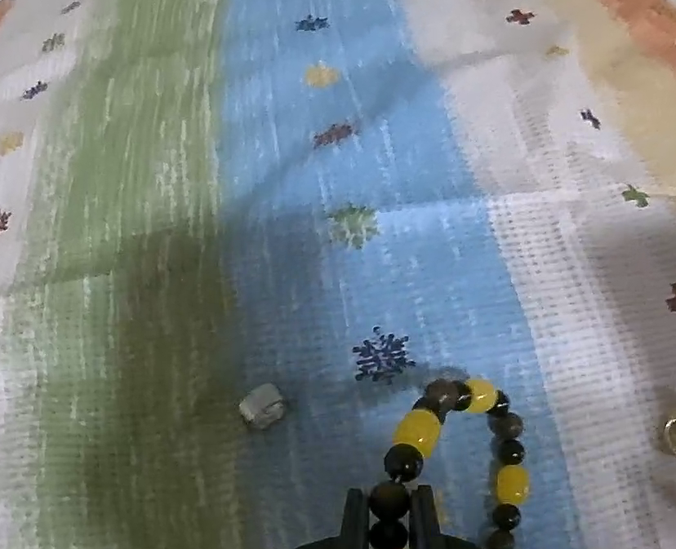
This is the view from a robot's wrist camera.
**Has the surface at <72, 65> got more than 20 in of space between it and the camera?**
No

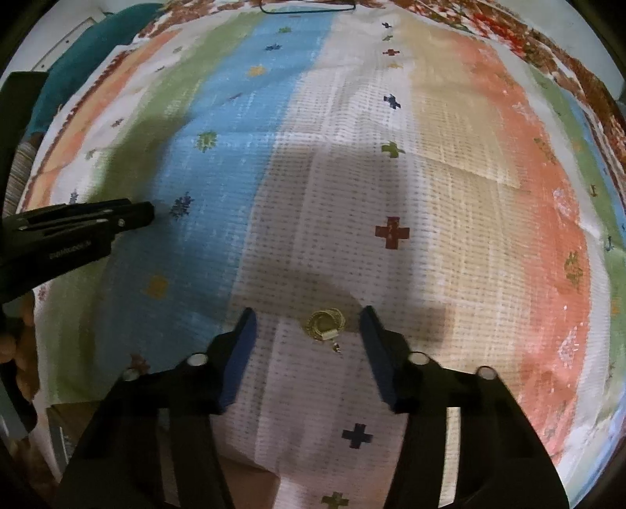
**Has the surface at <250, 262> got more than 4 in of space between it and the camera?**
Yes

